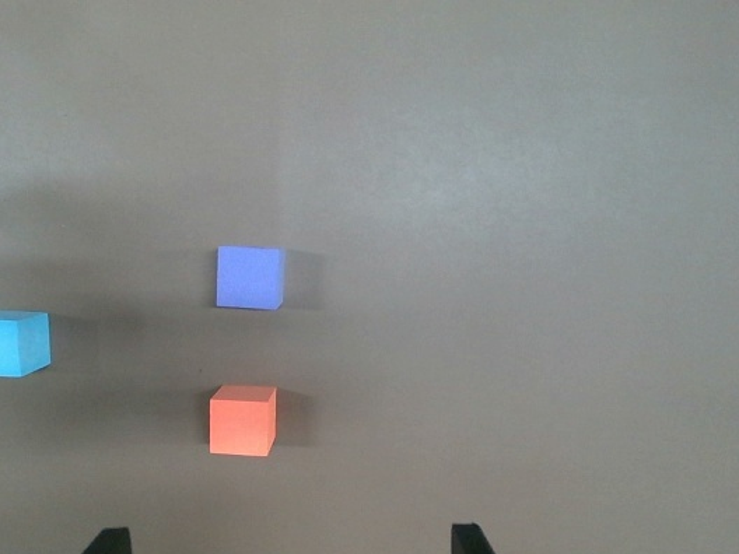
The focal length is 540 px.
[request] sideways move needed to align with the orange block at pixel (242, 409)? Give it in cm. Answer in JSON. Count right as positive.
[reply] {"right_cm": -7.4}
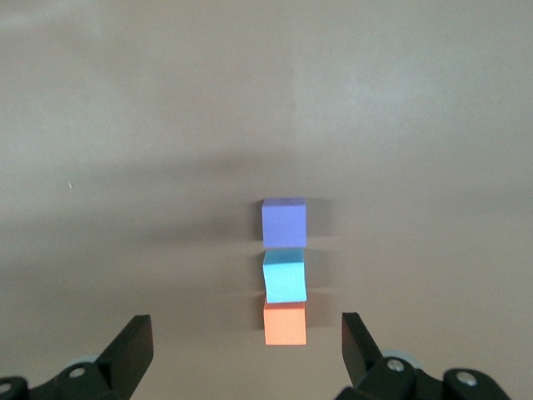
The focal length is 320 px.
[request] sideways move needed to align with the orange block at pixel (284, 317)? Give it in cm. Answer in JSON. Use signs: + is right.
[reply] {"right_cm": 3.7}
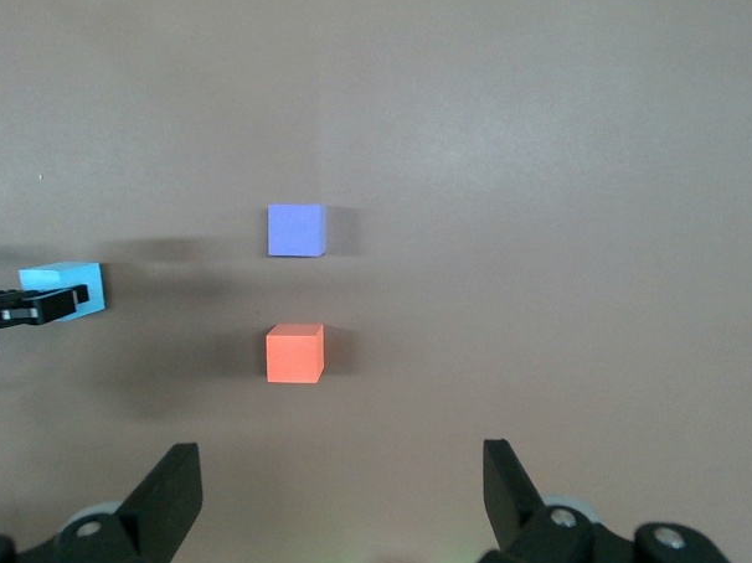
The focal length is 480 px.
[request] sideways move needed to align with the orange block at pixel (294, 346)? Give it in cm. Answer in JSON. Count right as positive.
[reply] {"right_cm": -8.2}
